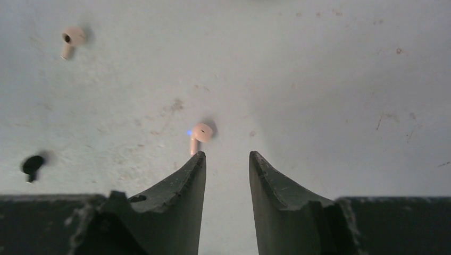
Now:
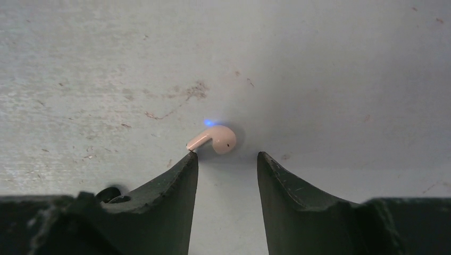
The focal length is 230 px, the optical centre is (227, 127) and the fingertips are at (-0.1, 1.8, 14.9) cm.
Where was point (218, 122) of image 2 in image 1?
[197, 122]
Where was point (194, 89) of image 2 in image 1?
[175, 105]
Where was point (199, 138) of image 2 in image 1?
[189, 139]
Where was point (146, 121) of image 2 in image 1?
[152, 138]
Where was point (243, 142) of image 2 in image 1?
[218, 131]
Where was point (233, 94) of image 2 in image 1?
[199, 100]
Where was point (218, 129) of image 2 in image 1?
[197, 126]
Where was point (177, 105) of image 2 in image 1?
[168, 119]
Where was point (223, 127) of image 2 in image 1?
[200, 124]
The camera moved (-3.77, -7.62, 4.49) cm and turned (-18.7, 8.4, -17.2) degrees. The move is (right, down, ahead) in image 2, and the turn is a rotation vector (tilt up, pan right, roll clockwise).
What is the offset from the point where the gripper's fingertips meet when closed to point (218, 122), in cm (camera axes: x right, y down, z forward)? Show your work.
Match in image 1: (197, 122)
Lens distortion: small
Corrected for the turn = (197, 122) rotated by (18.7, -8.4, 17.2) degrees = (174, 28)
Disparity in y = 28 − 122 = -94 px
Pixels from centre = 28 − 127 = -99 px
Depth = (focal length × move down − pixels from centre × move ahead) ÷ disparity = (230 × (-7.62) − (-99) × 4.49) ÷ (-94) = (-1752.6 − (-444.51)) ÷ (-94) = -1308.09 ÷ (-94) = 13.9 cm
Right of the camera = (x − centre x) × depth ÷ focal length = (218 − 227) × 13.9 ÷ 230 = -0.5 cm
Down from the camera = (y − centre y) × depth ÷ focal length = (122 − 127) × 13.9 ÷ 230 = -0.3 cm
Offset = (right, down, depth) − fingertips = (-0.5, -0.3, 13.9) − (-0.1, 1.8, 14.9) = (-0.4, -2.1, -1.0) cm
Would closing now pinch that exact spot? no
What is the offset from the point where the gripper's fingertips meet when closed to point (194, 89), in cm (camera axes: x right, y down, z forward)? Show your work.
Match in image 1: (175, 105)
Lens distortion: small
Corrected for the turn = (175, 105) rotated by (18.7, -8.4, 17.2) degrees = (153, -1)
Disparity in y = -1 − 89 = -90 px
Pixels from centre = -1 − 127 = -128 px
Depth = (focal length × move down − pixels from centre × move ahead) ÷ disparity = (230 × (-7.62) − (-128) × 4.49) ÷ (-90) = (-1752.6 − (-574.72)) ÷ (-90) = -1177.88 ÷ (-90) = 13.1 cm
Right of the camera = (x − centre x) × depth ÷ focal length = (194 − 227) × 13.1 ÷ 230 = -1.9 cm
Down from the camera = (y − centre y) × depth ÷ focal length = (89 − 127) × 13.1 ÷ 230 = -2.2 cm
Offset = (right, down, depth) − fingertips = (-1.9, -2.2, 13.1) − (-0.1, 1.8, 14.9) = (-1.8, -4.0, -1.8) cm
Would closing now pinch that exact spot? no
